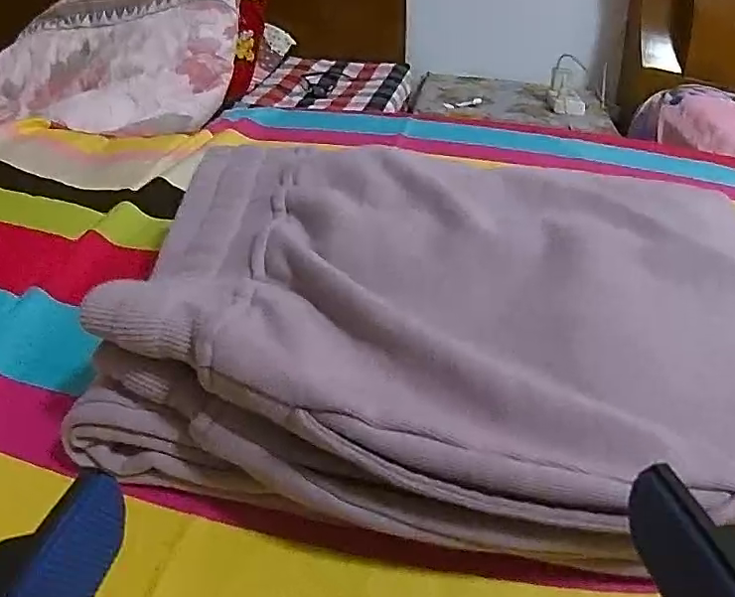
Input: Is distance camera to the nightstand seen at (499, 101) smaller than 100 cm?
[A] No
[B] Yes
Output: [A] No
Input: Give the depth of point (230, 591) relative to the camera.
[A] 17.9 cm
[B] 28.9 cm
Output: [A] 17.9 cm
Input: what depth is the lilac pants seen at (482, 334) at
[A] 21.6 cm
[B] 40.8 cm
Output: [A] 21.6 cm
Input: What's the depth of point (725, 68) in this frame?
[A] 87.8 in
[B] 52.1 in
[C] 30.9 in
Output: [B] 52.1 in
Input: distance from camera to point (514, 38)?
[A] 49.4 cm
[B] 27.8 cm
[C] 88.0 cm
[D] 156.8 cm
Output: [D] 156.8 cm
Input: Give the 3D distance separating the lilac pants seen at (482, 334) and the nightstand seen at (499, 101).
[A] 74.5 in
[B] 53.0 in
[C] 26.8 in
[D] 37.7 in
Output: [B] 53.0 in
